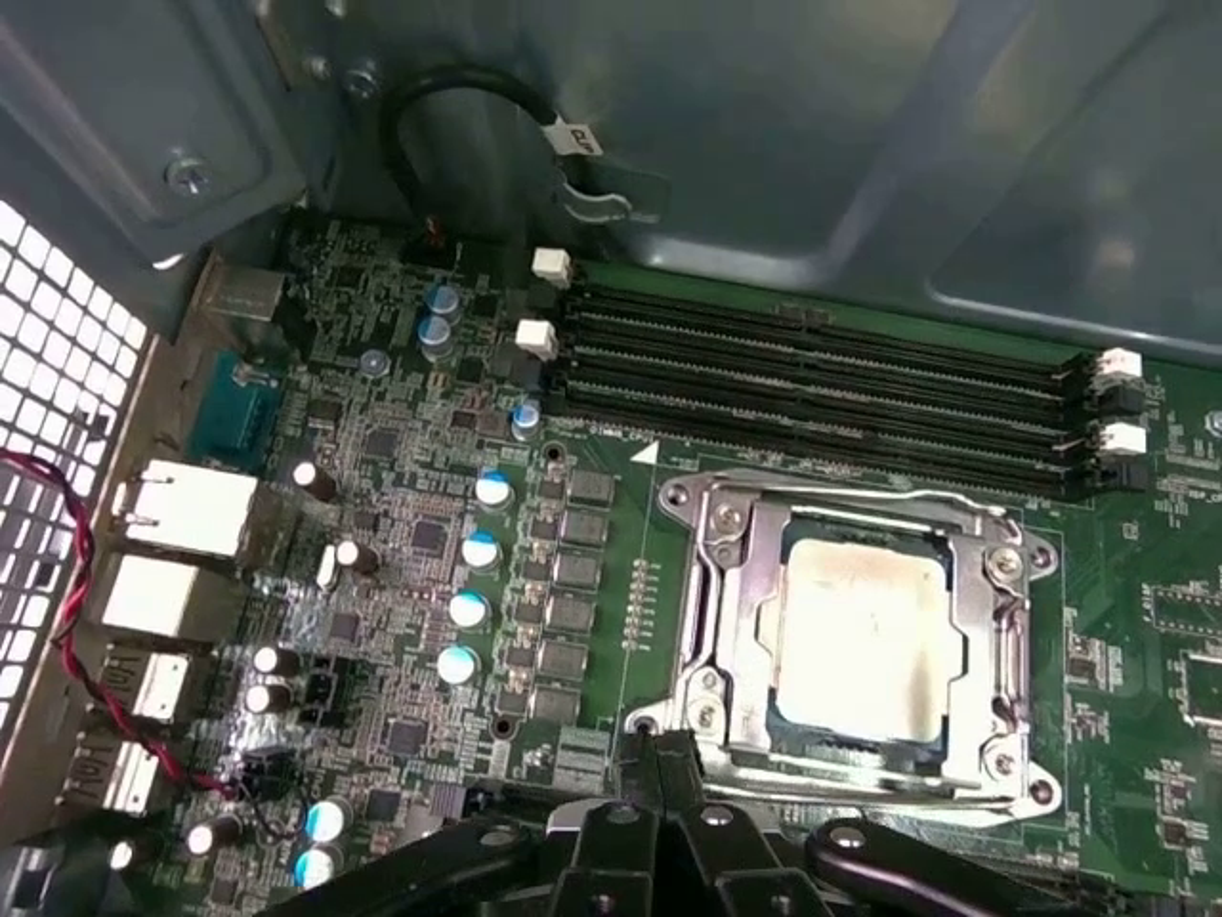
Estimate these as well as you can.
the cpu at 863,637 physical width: 5.0 cm
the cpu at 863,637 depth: 17.7 cm
